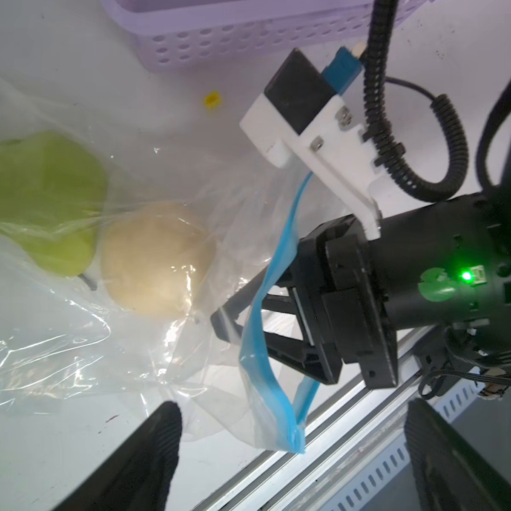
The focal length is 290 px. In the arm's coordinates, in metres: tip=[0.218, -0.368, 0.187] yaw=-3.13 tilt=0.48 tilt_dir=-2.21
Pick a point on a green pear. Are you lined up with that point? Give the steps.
Green pear: at (28, 194)
Where the gripper would land: (237, 292)
Offset right in the picture ~ -0.123 m
Offset up in the picture ~ 0.074 m
Picture right, in the arm's axes = (cos(yaw), sin(yaw)) = (cos(-3.13), sin(-3.13)) = (-1.000, -0.012)
Picture up, in the arm's axes = (-sin(yaw), cos(yaw)) = (0.012, -1.000)
Move = offset right * picture right + offset up * picture up = -0.123 * (-1.000, -0.012) + 0.074 * (0.012, -1.000) = (0.124, -0.073) m
New position = tip + move = (0.218, -0.368) + (0.124, -0.073) = (0.342, -0.441) m
Distance to move = sqrt(0.124**2 + (-0.073)**2) = 0.144 m
Lined up (within 0.02 m)? 0.144 >= 0.02, so no
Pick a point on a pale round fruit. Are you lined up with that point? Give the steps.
Pale round fruit: at (156, 256)
Where the gripper would land: (237, 292)
Offset right in the picture ~ -0.060 m
Offset up in the picture ~ 0.038 m
Picture right, in the arm's axes = (cos(yaw), sin(yaw)) = (cos(-3.13), sin(-3.13)) = (-1.000, -0.012)
Picture up, in the arm's axes = (-sin(yaw), cos(yaw)) = (0.012, -1.000)
Move = offset right * picture right + offset up * picture up = -0.060 * (-1.000, -0.012) + 0.038 * (0.012, -1.000) = (0.060, -0.037) m
New position = tip + move = (0.218, -0.368) + (0.060, -0.037) = (0.278, -0.405) m
Distance to move = sqrt(0.060**2 + (-0.037)**2) = 0.070 m
Lined up (within 0.02 m)? 0.070 >= 0.02, so no
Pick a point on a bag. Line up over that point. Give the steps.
Bag: at (3, 354)
Where the gripper would land: (237, 292)
Offset right in the picture ~ -0.173 m
Offset up in the picture ~ -0.032 m
Picture right, in the arm's axes = (cos(yaw), sin(yaw)) = (cos(-3.13), sin(-3.13)) = (-1.000, -0.012)
Picture up, in the arm's axes = (-sin(yaw), cos(yaw)) = (0.012, -1.000)
Move = offset right * picture right + offset up * picture up = -0.173 * (-1.000, -0.012) + (-0.032) * (0.012, -1.000) = (0.173, 0.034) m
New position = tip + move = (0.218, -0.368) + (0.173, 0.034) = (0.391, -0.334) m
Distance to move = sqrt(0.173**2 + 0.034**2) = 0.176 m
Already lined up (within 0.02 m)? 0.176 >= 0.02, so no
